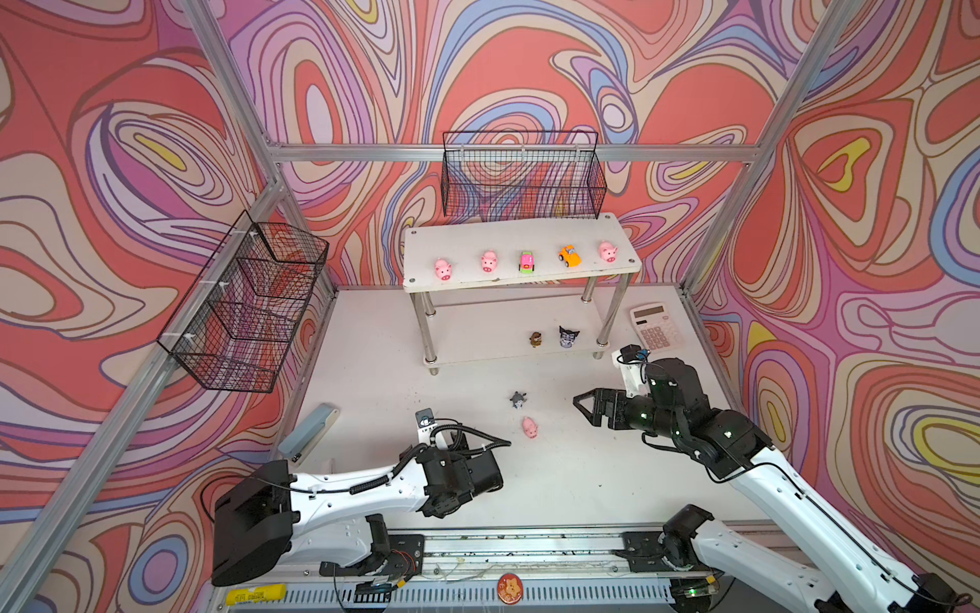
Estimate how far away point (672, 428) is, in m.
0.549
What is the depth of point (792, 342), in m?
0.833
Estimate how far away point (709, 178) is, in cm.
99.3
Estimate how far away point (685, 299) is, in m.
1.241
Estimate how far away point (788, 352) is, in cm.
84.4
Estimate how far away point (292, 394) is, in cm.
103.9
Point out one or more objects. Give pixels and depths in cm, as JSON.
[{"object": "pink green toy car", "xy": [526, 265], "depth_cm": 74.9}, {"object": "dark purple figure toy", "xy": [567, 336], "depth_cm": 95.9}, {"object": "orange toy car", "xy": [567, 255], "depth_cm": 77.7}, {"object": "pink white calculator", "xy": [655, 327], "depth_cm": 110.4}, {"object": "grey stapler", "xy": [306, 437], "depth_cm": 85.6}]
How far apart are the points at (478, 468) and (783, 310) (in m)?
0.775
